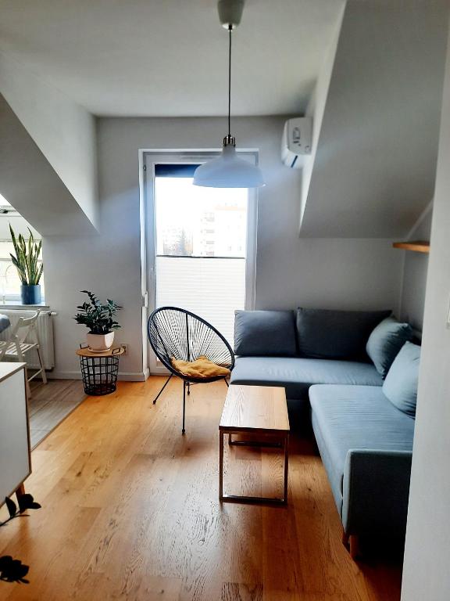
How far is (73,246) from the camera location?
3957 millimetres

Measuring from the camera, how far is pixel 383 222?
11.4ft

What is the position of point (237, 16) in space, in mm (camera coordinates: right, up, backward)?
(59, 1304, -1955)

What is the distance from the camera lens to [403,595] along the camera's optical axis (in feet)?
4.39

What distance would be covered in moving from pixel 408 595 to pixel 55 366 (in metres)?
3.61

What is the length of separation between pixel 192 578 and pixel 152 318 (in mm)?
1943

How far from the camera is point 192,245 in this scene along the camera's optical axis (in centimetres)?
407

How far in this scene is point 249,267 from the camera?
158 inches

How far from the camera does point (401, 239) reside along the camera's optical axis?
366 cm

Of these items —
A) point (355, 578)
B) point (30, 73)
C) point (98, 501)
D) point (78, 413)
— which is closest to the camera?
point (355, 578)

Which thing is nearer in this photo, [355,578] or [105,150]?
[355,578]

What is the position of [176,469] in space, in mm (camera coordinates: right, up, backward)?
(-298, -1034, -2594)

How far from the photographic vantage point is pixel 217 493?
2.36 m

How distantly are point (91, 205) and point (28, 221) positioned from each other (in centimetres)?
55

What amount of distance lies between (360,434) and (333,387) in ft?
2.19

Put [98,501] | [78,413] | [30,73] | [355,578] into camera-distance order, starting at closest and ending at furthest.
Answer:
[355,578], [98,501], [30,73], [78,413]

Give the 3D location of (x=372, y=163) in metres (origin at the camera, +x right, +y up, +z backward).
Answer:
(1.01, 0.93, -2.91)

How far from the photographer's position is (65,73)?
2799 mm

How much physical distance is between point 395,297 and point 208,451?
2.13 metres

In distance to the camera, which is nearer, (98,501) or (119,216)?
(98,501)

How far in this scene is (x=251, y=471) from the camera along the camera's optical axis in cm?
258

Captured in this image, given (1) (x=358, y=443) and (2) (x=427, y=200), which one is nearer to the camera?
(1) (x=358, y=443)

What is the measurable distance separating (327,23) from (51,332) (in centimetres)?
336
